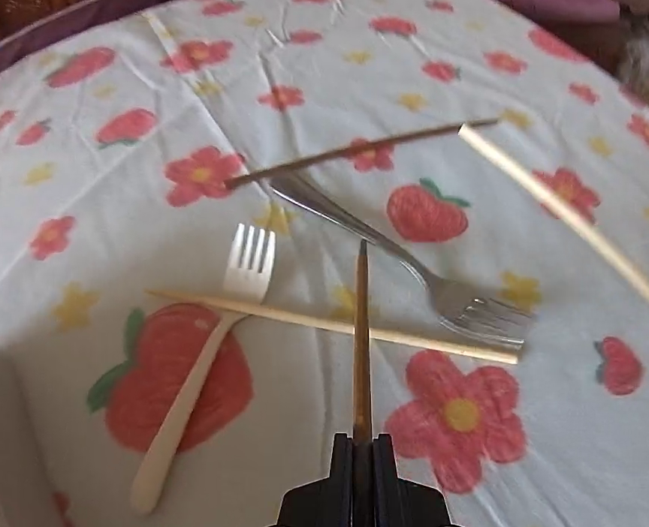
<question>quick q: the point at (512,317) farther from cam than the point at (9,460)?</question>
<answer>Yes</answer>
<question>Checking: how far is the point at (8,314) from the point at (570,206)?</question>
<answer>36.9 cm</answer>
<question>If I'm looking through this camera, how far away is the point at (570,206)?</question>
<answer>28.1 cm</answer>
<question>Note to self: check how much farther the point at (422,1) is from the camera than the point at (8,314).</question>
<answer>25.2 cm</answer>
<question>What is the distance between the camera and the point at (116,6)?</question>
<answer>79.7 cm</answer>
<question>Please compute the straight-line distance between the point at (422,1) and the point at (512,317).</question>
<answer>43.5 cm</answer>
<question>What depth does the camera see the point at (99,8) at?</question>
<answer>80.3 cm</answer>
